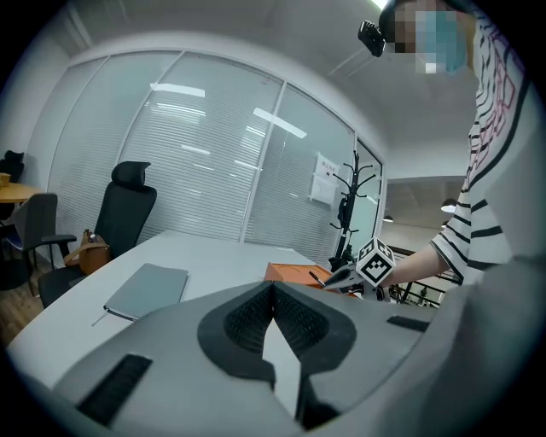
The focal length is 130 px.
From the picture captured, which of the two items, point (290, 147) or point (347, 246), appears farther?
point (290, 147)

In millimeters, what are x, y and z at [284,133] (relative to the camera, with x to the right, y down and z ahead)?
(117, -780, 1051)

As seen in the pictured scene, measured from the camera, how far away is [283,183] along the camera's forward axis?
1.094 m

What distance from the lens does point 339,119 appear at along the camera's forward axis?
1.299 m

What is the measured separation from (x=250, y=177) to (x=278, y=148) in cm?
37.8

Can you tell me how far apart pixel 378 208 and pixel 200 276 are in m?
2.613

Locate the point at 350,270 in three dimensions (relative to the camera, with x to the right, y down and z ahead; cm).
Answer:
(21.7, 14.3, 31.1)

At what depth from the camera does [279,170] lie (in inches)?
42.03

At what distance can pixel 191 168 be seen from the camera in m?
0.800

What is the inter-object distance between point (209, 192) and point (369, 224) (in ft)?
7.549

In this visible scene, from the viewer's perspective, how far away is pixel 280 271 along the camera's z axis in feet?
1.402

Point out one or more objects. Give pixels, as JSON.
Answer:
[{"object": "notebook", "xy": [149, 288]}]

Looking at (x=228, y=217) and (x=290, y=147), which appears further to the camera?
(x=290, y=147)

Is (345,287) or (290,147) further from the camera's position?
(290,147)

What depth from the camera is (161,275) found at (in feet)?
0.941

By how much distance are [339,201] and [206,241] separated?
138.4cm

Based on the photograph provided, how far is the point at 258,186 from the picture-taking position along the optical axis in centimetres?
101.7

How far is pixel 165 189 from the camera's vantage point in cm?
74.3
